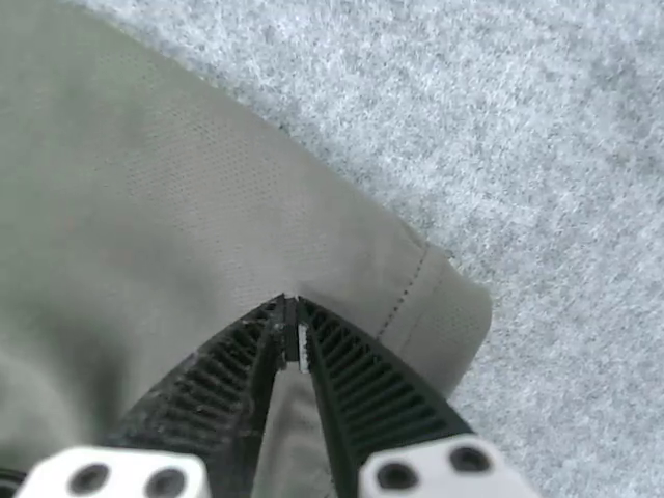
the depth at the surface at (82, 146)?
13.4 cm or so.
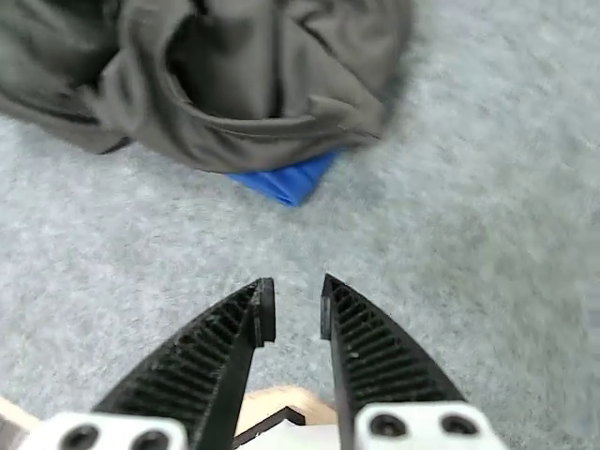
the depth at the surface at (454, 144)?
24.5 cm or so.
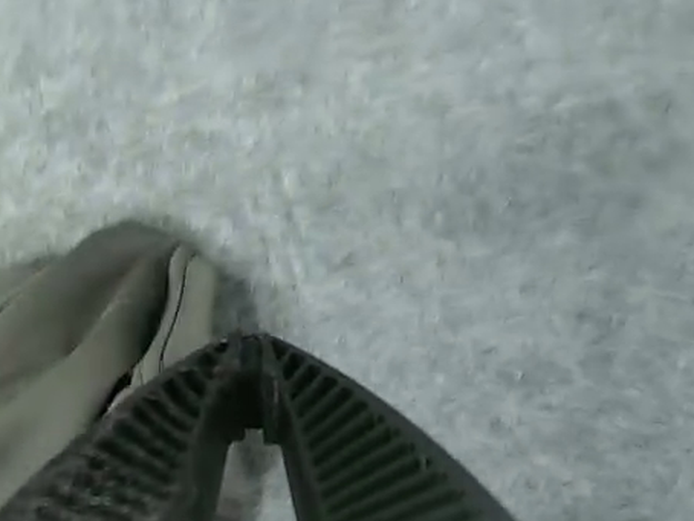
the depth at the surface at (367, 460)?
9.8 cm or so.
